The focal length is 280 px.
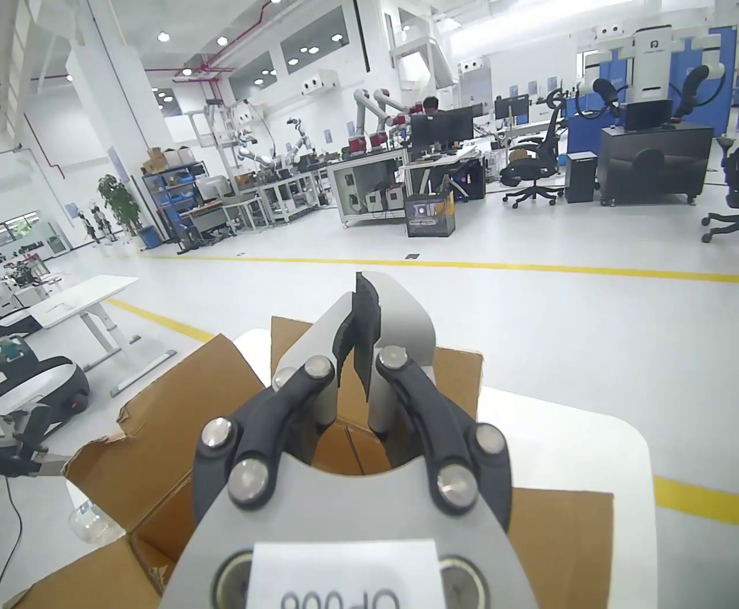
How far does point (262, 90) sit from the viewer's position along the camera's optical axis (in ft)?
22.10

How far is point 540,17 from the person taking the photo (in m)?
4.56

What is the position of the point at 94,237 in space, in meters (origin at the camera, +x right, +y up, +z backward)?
(-5.961, 1.291, -6.043)

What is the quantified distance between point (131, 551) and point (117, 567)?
18 millimetres

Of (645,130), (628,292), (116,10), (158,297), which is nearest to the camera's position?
(628,292)

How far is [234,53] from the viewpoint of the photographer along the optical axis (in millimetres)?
6547

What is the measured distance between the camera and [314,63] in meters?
6.16

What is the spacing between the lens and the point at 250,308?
244.5 cm

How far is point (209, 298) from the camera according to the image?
285.6 cm

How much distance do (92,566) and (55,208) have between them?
8475mm

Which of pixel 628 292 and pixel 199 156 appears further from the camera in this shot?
pixel 199 156

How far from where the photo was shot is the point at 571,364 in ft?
3.97

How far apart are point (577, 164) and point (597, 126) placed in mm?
792

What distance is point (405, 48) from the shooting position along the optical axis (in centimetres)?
578.9

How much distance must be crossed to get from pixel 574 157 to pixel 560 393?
116.91 inches

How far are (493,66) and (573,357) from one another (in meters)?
6.40

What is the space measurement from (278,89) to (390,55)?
9.142 ft

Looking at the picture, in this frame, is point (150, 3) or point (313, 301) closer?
point (313, 301)

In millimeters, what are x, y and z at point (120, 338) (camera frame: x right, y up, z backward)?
(-1563, -293, -1783)

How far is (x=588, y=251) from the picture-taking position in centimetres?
197.1

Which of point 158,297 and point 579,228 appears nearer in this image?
point 579,228

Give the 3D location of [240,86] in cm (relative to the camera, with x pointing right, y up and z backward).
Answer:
(-302.4, 537.5, -691.7)

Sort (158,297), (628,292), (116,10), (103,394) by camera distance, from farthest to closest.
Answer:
(116,10)
(158,297)
(103,394)
(628,292)
